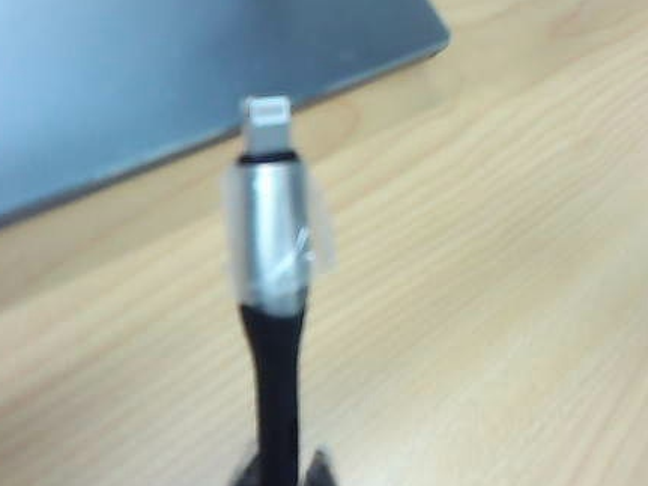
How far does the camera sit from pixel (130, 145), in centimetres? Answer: about 18 centimetres
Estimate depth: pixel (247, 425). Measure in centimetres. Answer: about 19 centimetres
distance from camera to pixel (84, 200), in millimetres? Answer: about 188 millimetres
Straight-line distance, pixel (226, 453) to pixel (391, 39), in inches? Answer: about 6 inches
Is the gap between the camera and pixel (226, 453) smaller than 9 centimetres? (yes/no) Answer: no
